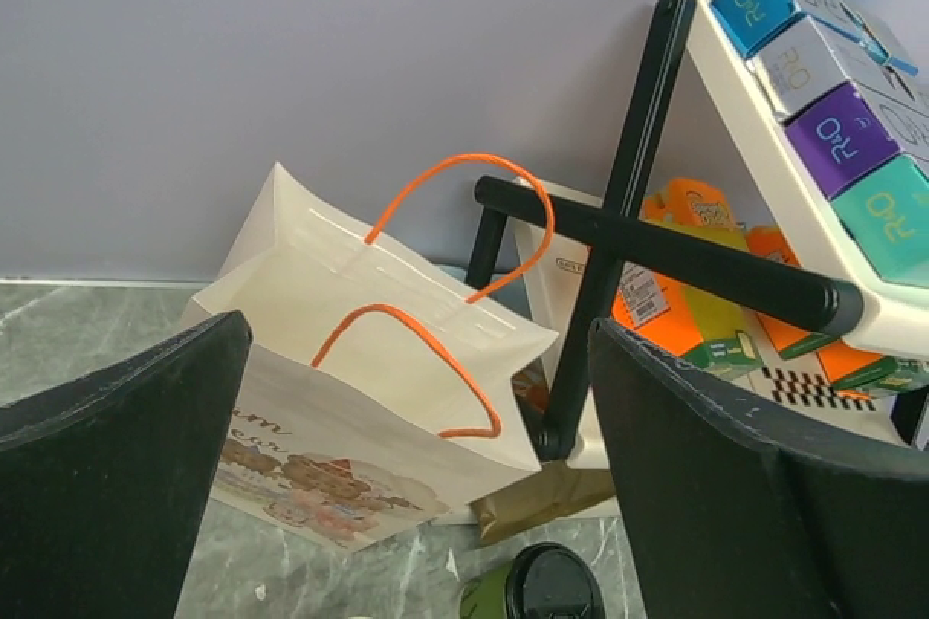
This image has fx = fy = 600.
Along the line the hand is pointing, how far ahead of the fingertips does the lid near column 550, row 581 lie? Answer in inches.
0.8 in
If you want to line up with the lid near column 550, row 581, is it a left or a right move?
right
